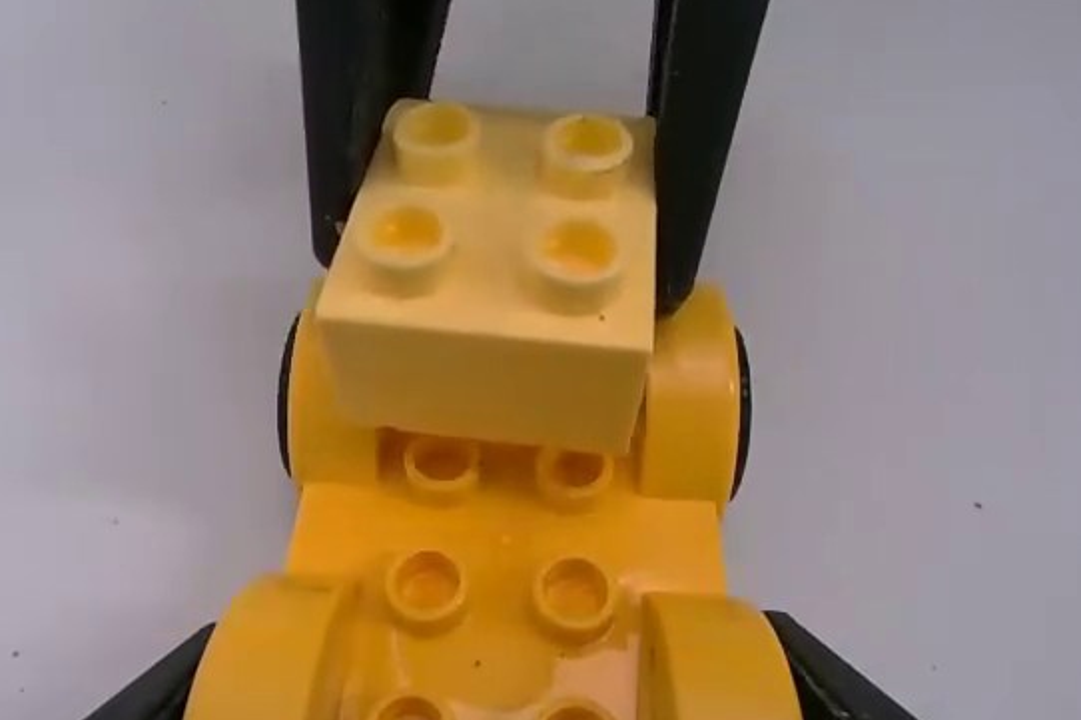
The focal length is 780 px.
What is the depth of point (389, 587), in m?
0.089
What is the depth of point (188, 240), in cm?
15.2
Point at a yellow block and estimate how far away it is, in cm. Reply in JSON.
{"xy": [485, 308], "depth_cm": 7.6}
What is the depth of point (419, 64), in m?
0.107
